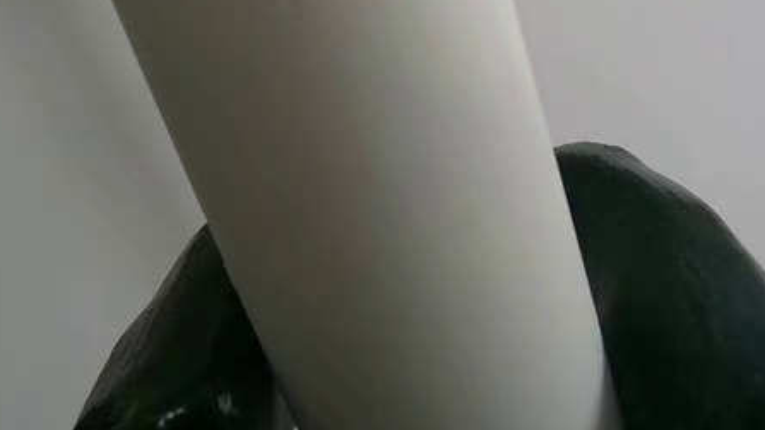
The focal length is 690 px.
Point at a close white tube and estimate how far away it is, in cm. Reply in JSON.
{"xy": [259, 28], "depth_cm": 5.5}
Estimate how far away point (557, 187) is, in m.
0.06
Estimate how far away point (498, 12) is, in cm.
6.0
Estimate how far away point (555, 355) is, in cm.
6.0
